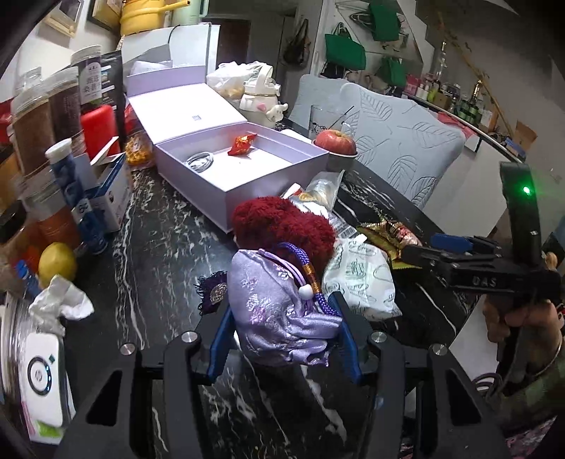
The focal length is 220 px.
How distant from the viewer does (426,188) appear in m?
0.458

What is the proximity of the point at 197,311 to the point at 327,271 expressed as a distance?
123 millimetres

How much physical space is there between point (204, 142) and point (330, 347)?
42.3 cm

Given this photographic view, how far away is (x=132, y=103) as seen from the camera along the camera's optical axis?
1.067 ft

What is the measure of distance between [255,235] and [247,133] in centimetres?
34.5

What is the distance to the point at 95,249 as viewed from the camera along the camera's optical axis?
196 millimetres

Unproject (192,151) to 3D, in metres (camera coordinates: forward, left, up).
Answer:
(0.376, 0.174, 0.171)

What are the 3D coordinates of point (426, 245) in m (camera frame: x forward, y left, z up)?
(0.293, -0.233, -0.011)

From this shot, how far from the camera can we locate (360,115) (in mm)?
575

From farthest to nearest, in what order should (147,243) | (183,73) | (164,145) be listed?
(183,73) > (164,145) > (147,243)

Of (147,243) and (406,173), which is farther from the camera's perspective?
(406,173)

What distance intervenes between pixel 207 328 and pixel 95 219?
223 mm

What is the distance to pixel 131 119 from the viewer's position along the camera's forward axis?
0.349 metres

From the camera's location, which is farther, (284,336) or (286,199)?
(286,199)

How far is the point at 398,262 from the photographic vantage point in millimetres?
205

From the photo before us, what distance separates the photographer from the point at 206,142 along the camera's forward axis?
0.388 meters

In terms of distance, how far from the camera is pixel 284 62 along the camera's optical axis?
5.867 feet

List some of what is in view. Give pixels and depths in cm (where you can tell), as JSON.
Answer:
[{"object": "lilac brocade pouch", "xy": [279, 311], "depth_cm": 8.7}, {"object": "red foil sweet", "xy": [242, 144], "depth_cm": 39.8}, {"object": "gold snack bag", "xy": [392, 233], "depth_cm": 22.8}, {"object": "white printed packet", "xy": [364, 282], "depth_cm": 18.4}, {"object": "open lilac box", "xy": [244, 166], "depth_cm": 38.2}, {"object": "coiled cable", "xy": [200, 161]}]
